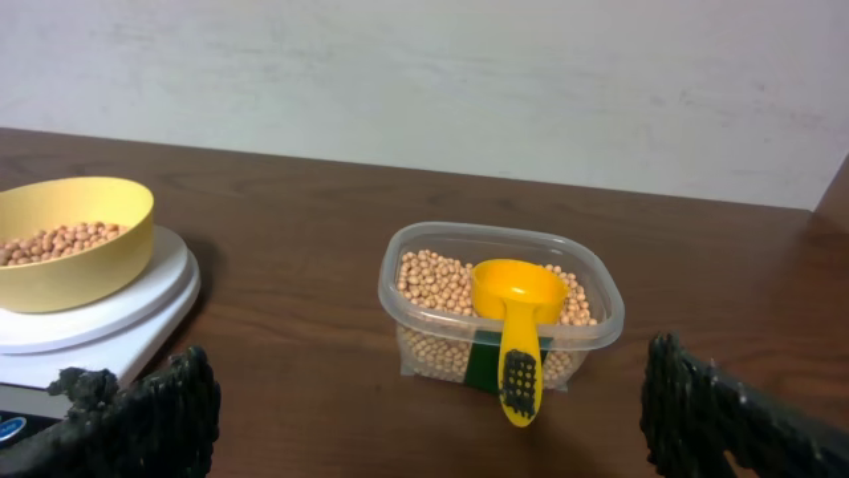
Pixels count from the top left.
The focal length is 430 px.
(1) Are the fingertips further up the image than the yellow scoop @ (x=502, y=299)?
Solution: no
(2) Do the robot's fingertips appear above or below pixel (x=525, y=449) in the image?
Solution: above
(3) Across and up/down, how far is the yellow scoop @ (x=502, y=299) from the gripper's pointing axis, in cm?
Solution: right 5.0 cm and down 7.7 cm
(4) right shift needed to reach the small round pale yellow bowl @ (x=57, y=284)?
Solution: no
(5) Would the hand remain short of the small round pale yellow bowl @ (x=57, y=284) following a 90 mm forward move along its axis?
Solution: yes
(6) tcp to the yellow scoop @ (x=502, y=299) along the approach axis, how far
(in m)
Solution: 0.159 m
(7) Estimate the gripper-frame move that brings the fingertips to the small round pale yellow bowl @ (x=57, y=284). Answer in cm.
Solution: left 21.5 cm, down 5.9 cm and forward 14.4 cm
